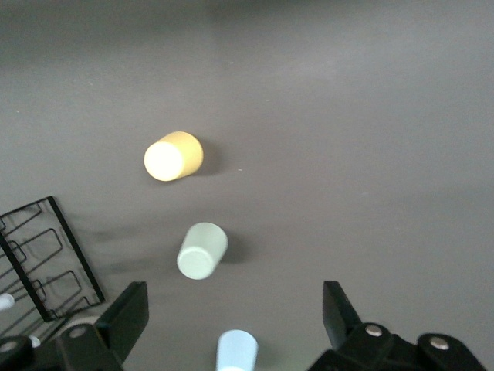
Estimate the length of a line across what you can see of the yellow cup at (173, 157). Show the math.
Real span ~ 6.3 cm
Endpoints: (163, 137), (183, 176)
Span in the image = sqrt((183 - 163)**2 + (176 - 137)**2) = 44 px
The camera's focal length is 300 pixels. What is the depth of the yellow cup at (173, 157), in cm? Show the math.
Distance from the camera = focal length * real span / span in the image = 300 * 6.3 / 44 = 43.0 cm
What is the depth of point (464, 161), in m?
0.487
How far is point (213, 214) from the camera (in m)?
0.531
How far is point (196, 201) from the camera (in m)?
0.526
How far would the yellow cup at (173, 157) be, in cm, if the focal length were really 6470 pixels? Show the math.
Distance from the camera = focal length * real span / span in the image = 6470 * 6.3 / 44 = 926.4 cm
